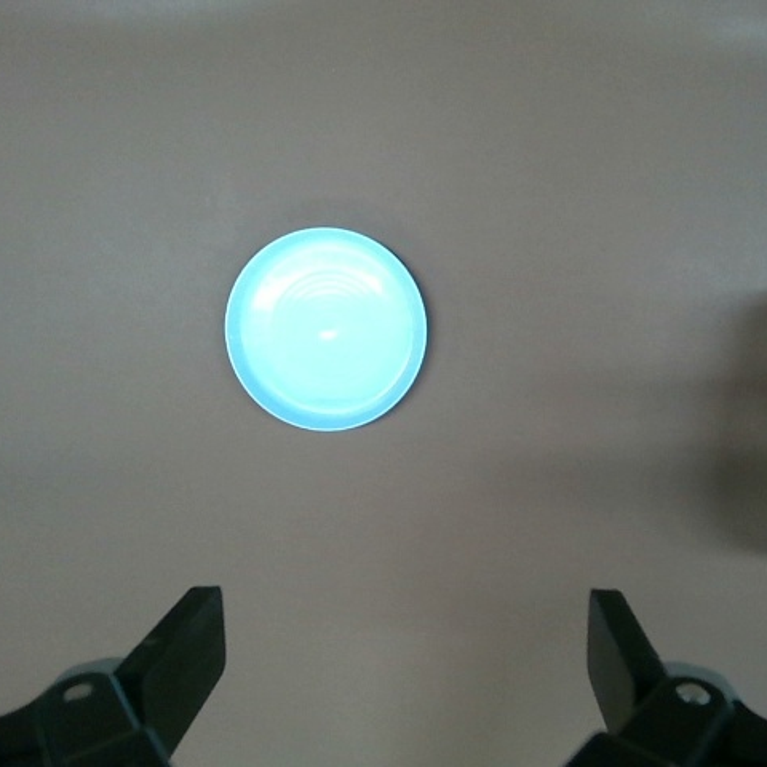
**Question:** sideways offset the blue plate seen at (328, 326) vs gripper
Options: right by 98 mm | left by 98 mm
**Answer:** left by 98 mm

**Question:** Let me know the depth of the blue plate.
Options: 1257 mm | 575 mm
**Answer:** 575 mm

